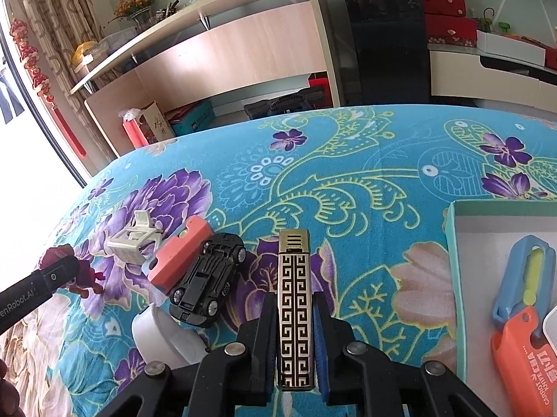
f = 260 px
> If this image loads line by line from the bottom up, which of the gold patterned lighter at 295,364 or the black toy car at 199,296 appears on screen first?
the gold patterned lighter
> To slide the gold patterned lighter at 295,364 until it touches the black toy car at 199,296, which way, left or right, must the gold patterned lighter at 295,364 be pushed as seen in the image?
left
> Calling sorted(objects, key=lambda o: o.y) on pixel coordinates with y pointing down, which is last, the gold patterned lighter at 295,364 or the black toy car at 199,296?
the gold patterned lighter
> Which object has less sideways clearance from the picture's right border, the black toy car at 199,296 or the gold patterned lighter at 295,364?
the gold patterned lighter
